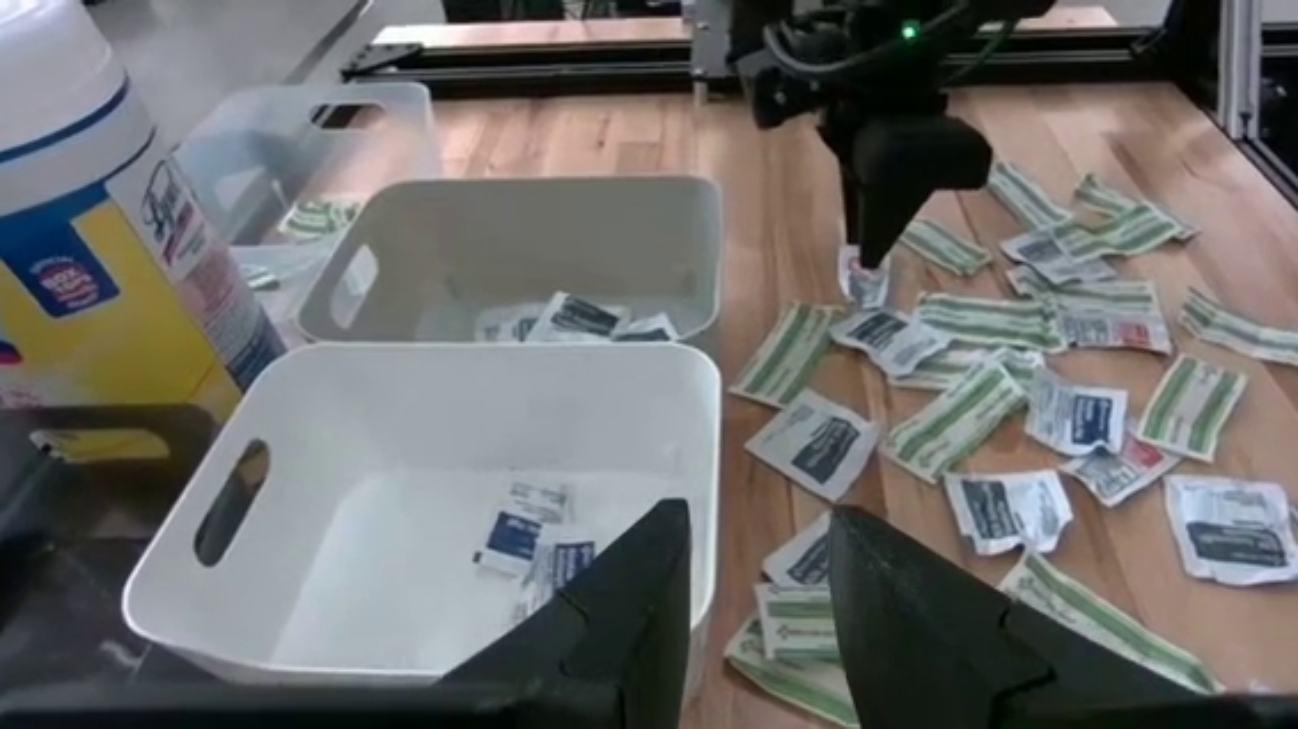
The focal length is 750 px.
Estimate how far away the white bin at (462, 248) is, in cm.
39.7
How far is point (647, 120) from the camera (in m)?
0.63
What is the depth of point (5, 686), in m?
0.30
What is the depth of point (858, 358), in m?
0.42
